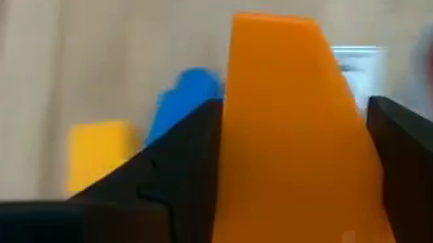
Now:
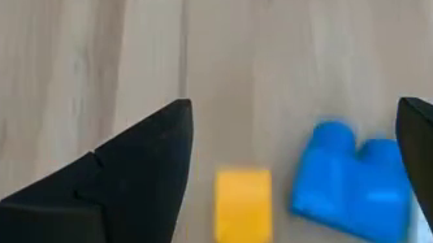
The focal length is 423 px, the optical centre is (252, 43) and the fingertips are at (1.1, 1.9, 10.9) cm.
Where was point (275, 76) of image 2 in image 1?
[148, 39]
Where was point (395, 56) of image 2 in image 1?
[272, 5]
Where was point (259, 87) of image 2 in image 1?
[132, 52]
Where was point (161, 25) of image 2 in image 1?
[41, 7]
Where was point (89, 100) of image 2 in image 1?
out of view
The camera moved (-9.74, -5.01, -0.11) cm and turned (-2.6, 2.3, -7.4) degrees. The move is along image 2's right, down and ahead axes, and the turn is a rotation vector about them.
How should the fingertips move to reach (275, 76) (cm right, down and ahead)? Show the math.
Match in image 1: (148, 39)
Lens distortion: small
Without the rotation = (148, 39) rotated by (2.6, -2.3, 7.4) degrees = (132, 5)
Shift in x = 132 - 275 = -143 px
Pixels from centre = 132 - 252 = -120 px
Depth = (focal length * move right - pixels from centre * move ahead) / shift = (423 * (-9.74) - (-120) * (-0.11)) / (-143) = (-4120.02 - 13.2) / (-143) = -4133.22 / (-143) = 28.9 cm
Right of the camera = (x - centre x) * depth / focal length = (275 - 252) * 28.9 / 423 = 1.6 cm
Down from the camera = (y - centre y) * depth / focal length = (76 - 43) * 28.9 / 423 = 2.3 cm
From the fingertips = (right, down, depth) - fingertips = (1.6, 2.3, 28.9) - (1.1, 1.9, 10.9) = (0.5, 0.4, 18.0) cm
Between the fingers? no
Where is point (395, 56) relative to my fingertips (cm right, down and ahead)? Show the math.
Match in image 1: (272, 5)
Lens distortion: small
Without the rotation = (272, 5) rotated by (2.6, -2.3, 7.4) degrees = (261, -13)
Shift in x = 261 - 395 = -134 px
Pixels from centre = 261 - 252 = 9 px
Depth = (focal length * move right - pixels from centre * move ahead) / shift = (423 * (-9.74) - 9 * (-0.11)) / (-134) = (-4120.02 - (-0.99)) / (-134) = -4119.03 / (-134) = 30.7 cm
Right of the camera = (x - centre x) * depth / focal length = (395 - 252) * 30.7 / 423 = 10.4 cm
Down from the camera = (y - centre y) * depth / focal length = (56 - 43) * 30.7 / 423 = 0.9 cm
From the fingertips = (right, down, depth) - fingertips = (10.4, 0.9, 30.7) - (1.1, 1.9, 10.9) = (9.3, -1.0, 19.8) cm
Between the fingers? no
